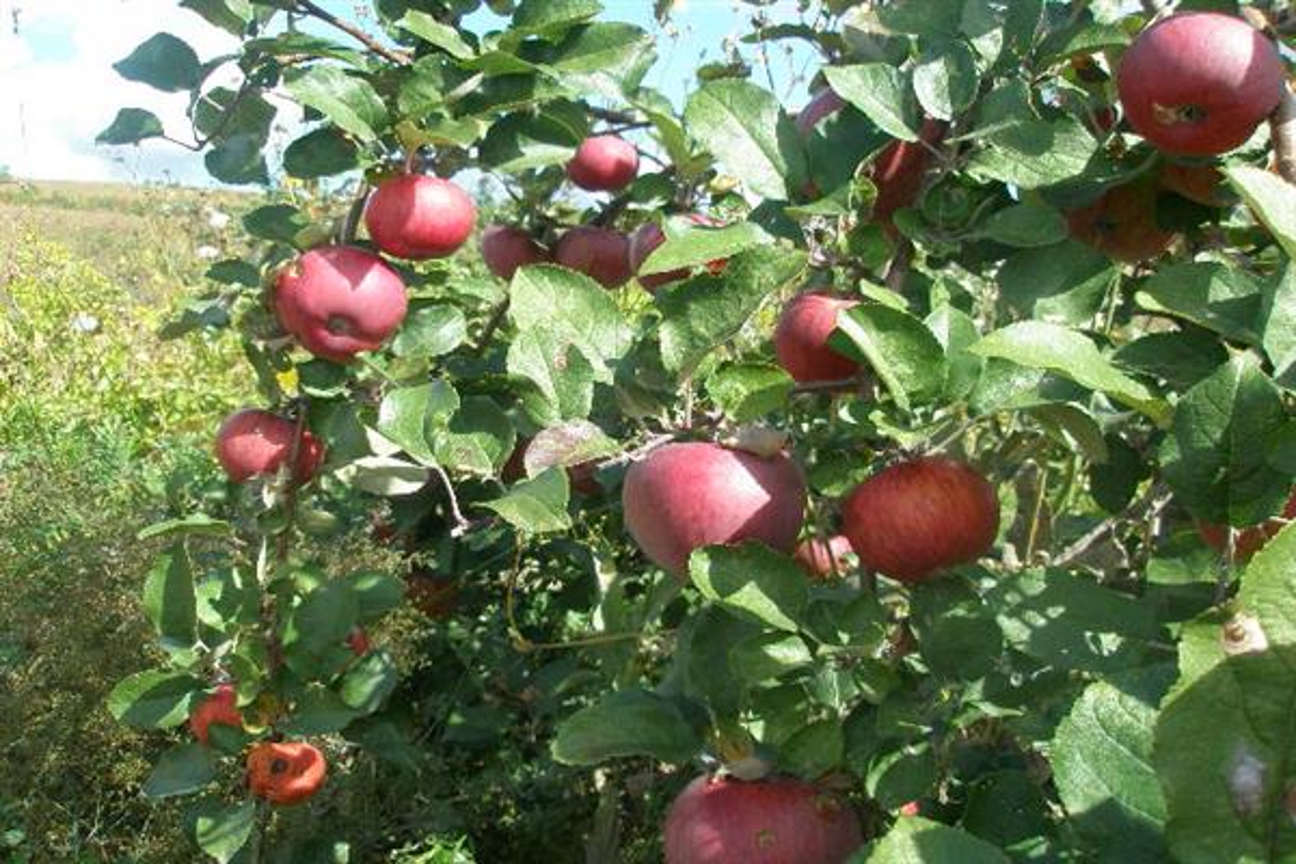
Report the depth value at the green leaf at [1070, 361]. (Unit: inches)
30.3 in
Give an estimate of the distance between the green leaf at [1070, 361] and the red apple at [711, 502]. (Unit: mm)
175 mm
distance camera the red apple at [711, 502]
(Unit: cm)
87.2 cm
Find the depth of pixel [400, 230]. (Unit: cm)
117.7 cm
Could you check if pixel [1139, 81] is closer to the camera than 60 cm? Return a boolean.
false
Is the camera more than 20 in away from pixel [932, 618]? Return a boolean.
true
